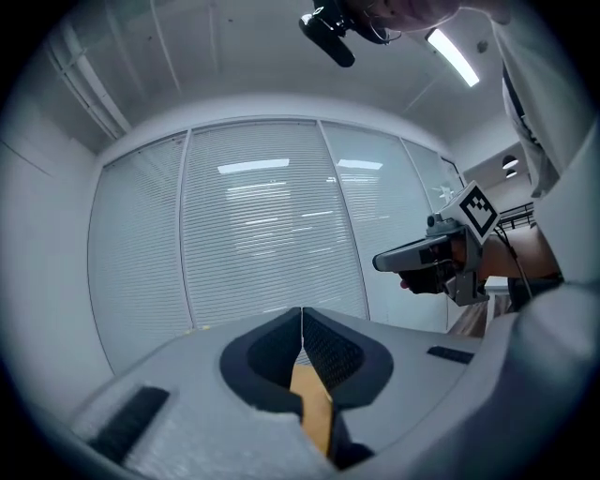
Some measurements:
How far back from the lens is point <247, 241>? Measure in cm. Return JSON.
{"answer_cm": 77.1}
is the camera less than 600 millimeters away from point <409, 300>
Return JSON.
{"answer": false}
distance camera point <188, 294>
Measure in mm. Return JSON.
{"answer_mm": 638}
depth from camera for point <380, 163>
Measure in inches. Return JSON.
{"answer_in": 44.5}
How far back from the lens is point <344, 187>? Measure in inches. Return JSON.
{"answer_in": 38.4}
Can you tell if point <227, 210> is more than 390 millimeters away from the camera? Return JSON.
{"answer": true}
